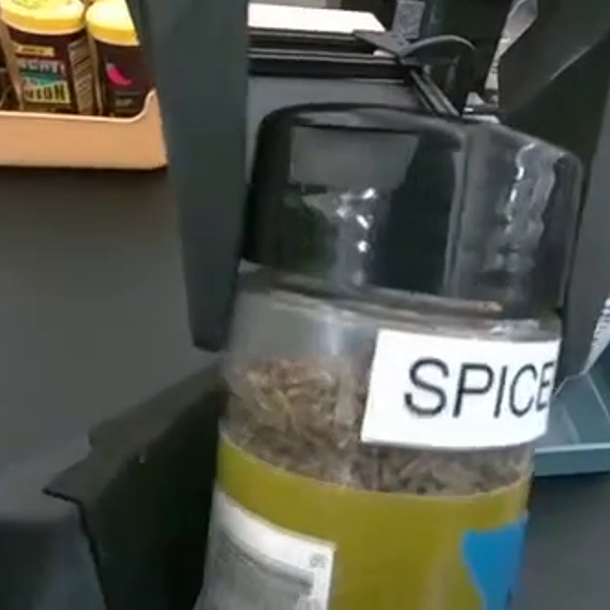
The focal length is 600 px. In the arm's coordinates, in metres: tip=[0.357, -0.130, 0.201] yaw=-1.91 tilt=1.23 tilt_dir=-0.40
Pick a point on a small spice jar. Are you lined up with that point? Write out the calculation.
Small spice jar: pixel (388, 406)
Going straight down, the gripper lands: below the picture
Gap right in the picture ≈ -0.017 m
Gap up in the picture ≈ -0.031 m (measured parallel to the ground, though from here the point appears above the landing spot)
Picture right, in the arm's axes = (cos(yaw), sin(yaw)) = (cos(-1.91), sin(-1.91)) = (-0.333, -0.943)
Picture up, in the arm's axes = (-sin(yaw), cos(yaw)) = (0.943, -0.333)
Move = gap right × picture right + gap up × picture up = -0.017 × (-0.333, -0.943) + (-0.031) × (0.943, -0.333) = (-0.024, 0.026) m
Goal = tip + move = (0.357, -0.130) + (-0.024, 0.026) = (0.333, -0.104) m
Length of the move = √((-0.024)² + 0.026²) = 0.035 m
Lined up (within 0.02 m)? 0.035 ≥ 0.02, so no
